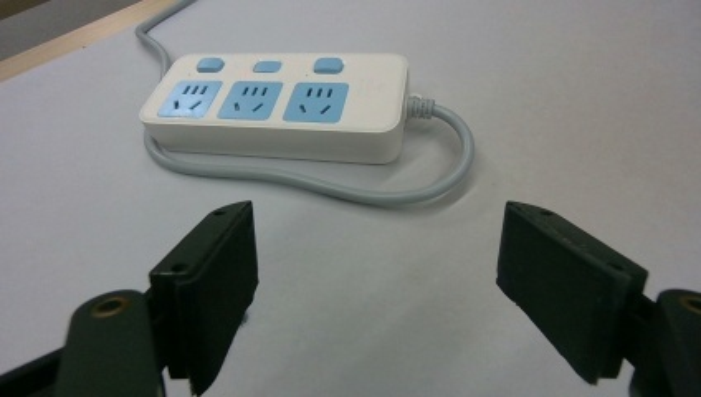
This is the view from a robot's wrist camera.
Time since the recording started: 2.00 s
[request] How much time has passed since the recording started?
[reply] 2.00 s have passed since the recording started.
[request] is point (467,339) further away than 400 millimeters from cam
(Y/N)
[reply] N.
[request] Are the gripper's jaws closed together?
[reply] No, they are apart.
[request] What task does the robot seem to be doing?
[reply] The gripper seems to be approaching a power strip with its jaws open, perhaps to pick it up or move it.
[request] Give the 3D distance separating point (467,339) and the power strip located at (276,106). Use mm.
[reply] 162
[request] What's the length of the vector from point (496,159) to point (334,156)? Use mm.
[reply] 96
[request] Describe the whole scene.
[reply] A white power strip with three light blue socket panels and three blue buttons lies on a pale surface. Its grey cord loops around in front of it and runs off toward the top of the view. Two dark gripper jaws reach in from the lower left and right.
